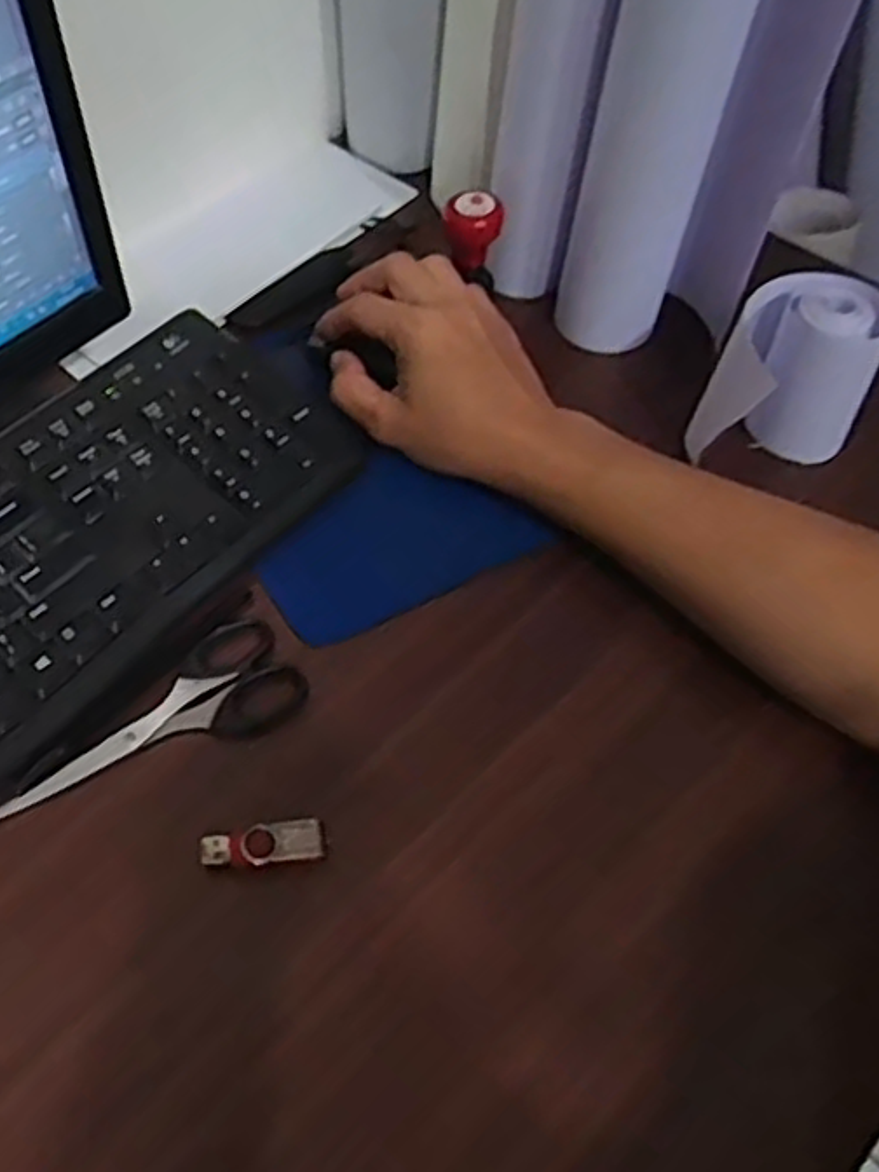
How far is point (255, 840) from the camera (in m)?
0.439
